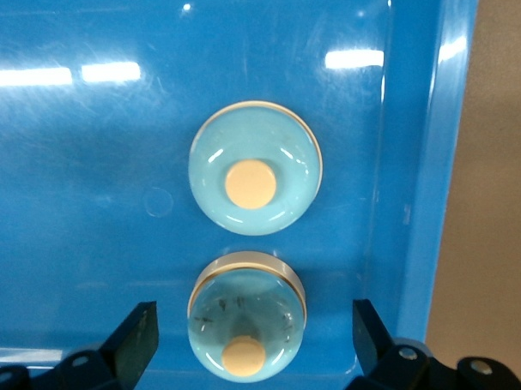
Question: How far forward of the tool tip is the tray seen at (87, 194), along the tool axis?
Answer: about 1.8 centimeters

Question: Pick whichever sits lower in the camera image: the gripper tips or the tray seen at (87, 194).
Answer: the gripper tips

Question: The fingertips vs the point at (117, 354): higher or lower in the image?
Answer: higher

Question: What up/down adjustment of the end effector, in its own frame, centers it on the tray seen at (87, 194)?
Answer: 5.4 centimeters up

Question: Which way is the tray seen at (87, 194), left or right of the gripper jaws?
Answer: left

